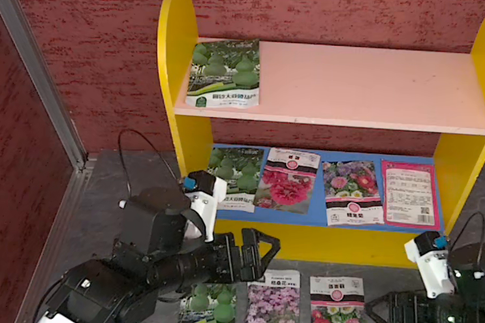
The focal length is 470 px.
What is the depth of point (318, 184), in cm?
98.7
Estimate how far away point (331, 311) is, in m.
0.96
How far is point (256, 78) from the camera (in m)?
0.78
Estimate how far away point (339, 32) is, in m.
0.99
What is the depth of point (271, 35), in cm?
99.5
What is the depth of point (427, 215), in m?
0.94
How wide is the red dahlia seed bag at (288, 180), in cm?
10.9
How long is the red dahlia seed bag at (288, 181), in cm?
15.3
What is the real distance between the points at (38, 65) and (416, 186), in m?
0.85
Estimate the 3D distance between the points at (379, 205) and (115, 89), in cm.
66.7
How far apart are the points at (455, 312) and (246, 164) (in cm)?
54.7
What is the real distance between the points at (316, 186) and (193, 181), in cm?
41.2
